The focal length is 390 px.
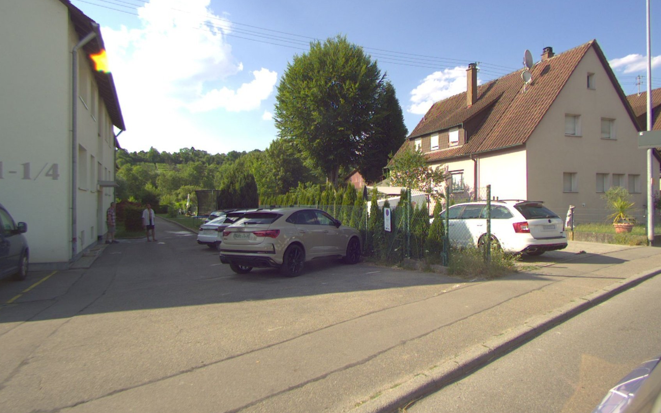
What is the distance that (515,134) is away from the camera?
20.0 m

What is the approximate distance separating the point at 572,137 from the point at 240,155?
5720 cm

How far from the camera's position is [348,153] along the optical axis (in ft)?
124

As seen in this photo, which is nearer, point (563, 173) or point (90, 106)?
point (90, 106)

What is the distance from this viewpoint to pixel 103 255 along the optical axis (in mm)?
12935

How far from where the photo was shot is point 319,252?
30.7 feet

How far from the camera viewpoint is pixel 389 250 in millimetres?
10651

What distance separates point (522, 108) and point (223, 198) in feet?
55.8

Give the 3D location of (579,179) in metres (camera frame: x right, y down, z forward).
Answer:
(12.72, -1.36, 20.33)

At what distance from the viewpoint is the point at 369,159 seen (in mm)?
41068

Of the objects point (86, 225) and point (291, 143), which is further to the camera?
point (291, 143)

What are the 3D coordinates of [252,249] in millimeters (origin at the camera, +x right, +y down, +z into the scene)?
(-1666, 880, 8146)

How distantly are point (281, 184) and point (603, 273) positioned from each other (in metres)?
63.4

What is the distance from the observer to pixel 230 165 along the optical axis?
6831 cm

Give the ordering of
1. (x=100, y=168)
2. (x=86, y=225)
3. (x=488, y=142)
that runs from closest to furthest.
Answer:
(x=86, y=225) → (x=100, y=168) → (x=488, y=142)

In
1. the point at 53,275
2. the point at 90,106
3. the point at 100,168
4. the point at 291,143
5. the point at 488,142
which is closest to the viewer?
the point at 53,275

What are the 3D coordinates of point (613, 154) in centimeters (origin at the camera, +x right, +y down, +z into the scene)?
(1491, -264, 2104)

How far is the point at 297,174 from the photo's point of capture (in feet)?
256

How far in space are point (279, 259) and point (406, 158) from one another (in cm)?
1616

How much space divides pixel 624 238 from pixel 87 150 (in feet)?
61.3

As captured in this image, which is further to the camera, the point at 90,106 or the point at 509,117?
the point at 509,117

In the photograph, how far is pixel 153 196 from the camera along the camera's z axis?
2380 inches

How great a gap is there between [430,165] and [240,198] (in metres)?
11.1
